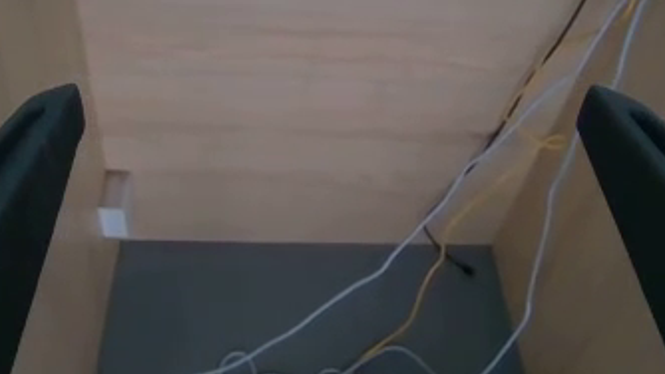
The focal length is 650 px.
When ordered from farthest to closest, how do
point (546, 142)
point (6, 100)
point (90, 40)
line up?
point (546, 142) > point (90, 40) > point (6, 100)

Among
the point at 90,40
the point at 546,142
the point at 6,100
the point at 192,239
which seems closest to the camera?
the point at 6,100

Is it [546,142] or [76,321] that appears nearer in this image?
[76,321]

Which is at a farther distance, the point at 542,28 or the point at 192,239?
the point at 192,239

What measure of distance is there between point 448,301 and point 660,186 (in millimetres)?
1148

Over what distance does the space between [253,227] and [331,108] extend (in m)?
0.330

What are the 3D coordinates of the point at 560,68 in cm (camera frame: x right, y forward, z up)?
(32.6, 97.2, 17.2)

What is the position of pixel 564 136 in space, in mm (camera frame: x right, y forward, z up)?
(351, 1040, 79)

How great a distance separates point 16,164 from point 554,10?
0.893 metres

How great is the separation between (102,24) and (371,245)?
654 millimetres

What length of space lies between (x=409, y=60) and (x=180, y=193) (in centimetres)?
46.1

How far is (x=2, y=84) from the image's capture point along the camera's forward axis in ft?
1.863

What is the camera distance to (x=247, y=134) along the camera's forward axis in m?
1.027

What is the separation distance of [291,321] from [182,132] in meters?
0.388

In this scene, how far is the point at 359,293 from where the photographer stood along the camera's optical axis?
1.212 metres

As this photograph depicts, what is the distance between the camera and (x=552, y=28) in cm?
91.8

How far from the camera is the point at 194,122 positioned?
0.996 m

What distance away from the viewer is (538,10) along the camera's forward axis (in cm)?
89.1

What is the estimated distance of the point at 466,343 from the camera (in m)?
1.199

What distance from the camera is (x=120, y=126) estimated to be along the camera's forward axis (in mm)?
989

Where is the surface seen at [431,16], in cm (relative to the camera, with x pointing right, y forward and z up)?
(12.9, 88.3, 22.8)

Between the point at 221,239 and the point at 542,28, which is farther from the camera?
the point at 221,239

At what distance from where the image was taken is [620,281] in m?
0.925
